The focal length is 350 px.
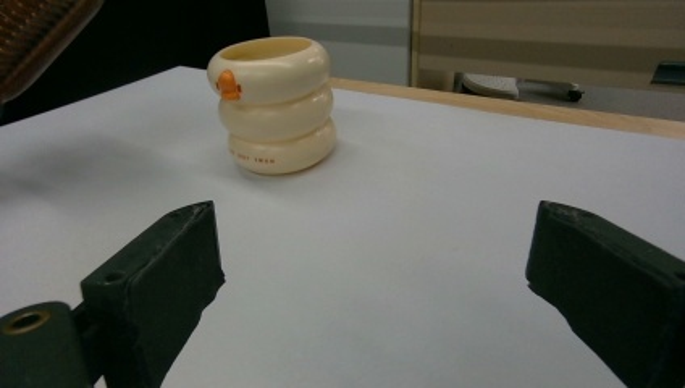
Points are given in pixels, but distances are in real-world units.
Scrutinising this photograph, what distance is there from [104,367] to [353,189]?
0.762 ft

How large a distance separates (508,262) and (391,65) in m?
1.413

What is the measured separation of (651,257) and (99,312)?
101 mm

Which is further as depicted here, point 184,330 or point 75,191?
point 75,191

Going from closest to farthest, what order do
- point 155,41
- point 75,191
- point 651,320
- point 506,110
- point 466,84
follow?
1. point 651,320
2. point 75,191
3. point 506,110
4. point 155,41
5. point 466,84

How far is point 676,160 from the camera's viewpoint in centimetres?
28.2

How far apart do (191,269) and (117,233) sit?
23.1 centimetres

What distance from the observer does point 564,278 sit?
3.26 inches

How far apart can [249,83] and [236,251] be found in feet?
0.401

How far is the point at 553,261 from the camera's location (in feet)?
0.281

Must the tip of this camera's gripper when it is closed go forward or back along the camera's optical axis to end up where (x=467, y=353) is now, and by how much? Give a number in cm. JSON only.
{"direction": "forward", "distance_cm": 5.6}

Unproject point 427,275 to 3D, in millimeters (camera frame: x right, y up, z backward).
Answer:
(51, -49, -209)

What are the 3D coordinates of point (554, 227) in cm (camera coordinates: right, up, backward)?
(5.2, -0.8, -8.5)

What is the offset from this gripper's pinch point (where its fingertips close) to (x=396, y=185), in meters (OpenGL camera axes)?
(0.036, 0.013, -0.174)

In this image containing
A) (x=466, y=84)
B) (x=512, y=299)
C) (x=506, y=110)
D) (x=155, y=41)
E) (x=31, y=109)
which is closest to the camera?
(x=512, y=299)

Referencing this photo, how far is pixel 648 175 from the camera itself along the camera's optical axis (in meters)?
0.269

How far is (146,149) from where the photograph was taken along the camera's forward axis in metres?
0.380

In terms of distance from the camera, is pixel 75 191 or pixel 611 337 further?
pixel 75 191

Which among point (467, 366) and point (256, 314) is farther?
point (256, 314)

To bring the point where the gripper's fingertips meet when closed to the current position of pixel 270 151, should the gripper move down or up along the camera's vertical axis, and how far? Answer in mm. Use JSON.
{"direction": "up", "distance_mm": 42}

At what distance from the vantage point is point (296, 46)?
315 mm

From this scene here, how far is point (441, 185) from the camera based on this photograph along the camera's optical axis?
0.282 metres

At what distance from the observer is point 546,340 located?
0.170 meters

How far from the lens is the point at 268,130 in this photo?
0.926 ft

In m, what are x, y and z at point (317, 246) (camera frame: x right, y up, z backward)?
(-0.016, -0.035, -0.236)

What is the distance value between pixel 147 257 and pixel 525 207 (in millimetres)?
250

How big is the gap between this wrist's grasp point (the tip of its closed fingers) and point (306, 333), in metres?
0.102
